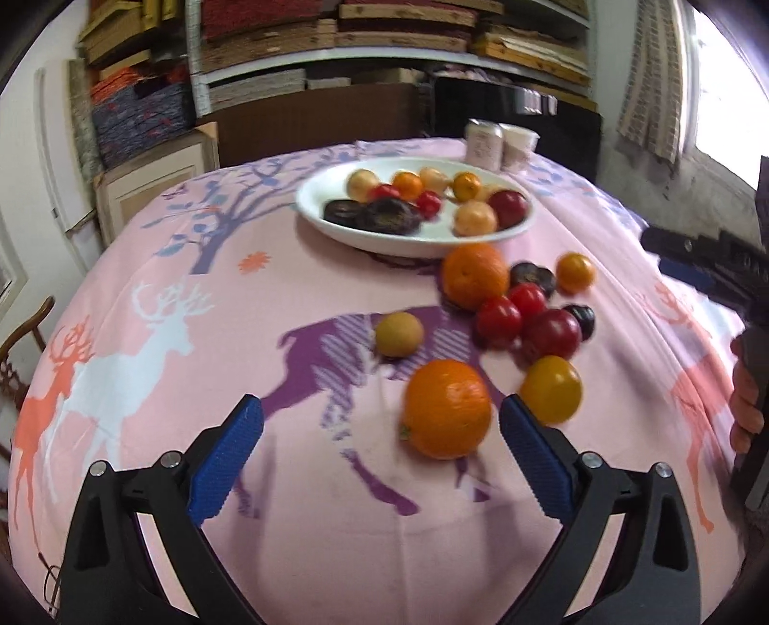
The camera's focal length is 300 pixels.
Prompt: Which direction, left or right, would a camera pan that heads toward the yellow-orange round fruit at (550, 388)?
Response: right

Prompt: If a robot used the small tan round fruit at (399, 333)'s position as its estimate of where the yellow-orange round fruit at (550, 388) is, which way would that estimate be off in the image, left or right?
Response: left

